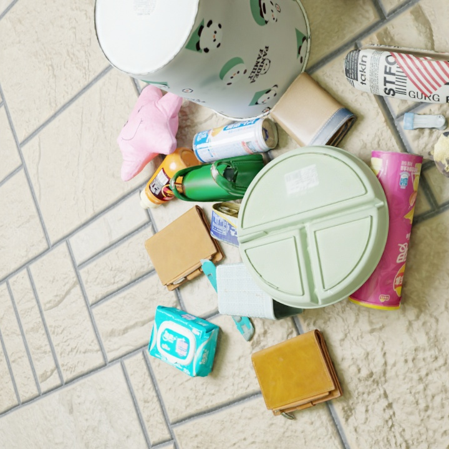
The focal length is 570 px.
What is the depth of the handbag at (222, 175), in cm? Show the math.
Edge pixels: (169, 181), (264, 165)
Actual size ≈ 15.1 cm
Size in pixels = √((264 - 169)² + (181 - 165)²) = 96 px
Distance = focal length × actual size / size in pixels = 570 × 15.1 / 96 = 89.7 cm
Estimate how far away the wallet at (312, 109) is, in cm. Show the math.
Edge pixels: (284, 92), (340, 141)
Actual size ≈ 11.3 cm
Size in pixels = √((340 - 284)² + (141 - 92)²) = 74 px
Distance = focal length × actual size / size in pixels = 570 × 11.3 / 74 = 87.0 cm
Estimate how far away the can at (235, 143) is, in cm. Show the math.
Edge pixels: (192, 148), (277, 132)
Actual size ≈ 14.0 cm
Size in pixels = √((277 - 192)² + (148 - 132)²) = 86 px
Distance = focal length × actual size / size in pixels = 570 × 14.0 / 86 = 92.8 cm
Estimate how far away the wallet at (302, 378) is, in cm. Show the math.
Edge pixels: (259, 386), (331, 360)
Actual size ≈ 11.9 cm
Size in pixels = √((331 - 259)² + (386 - 360)²) = 77 px
Distance = focal length × actual size / size in pixels = 570 × 11.9 / 77 = 88.1 cm
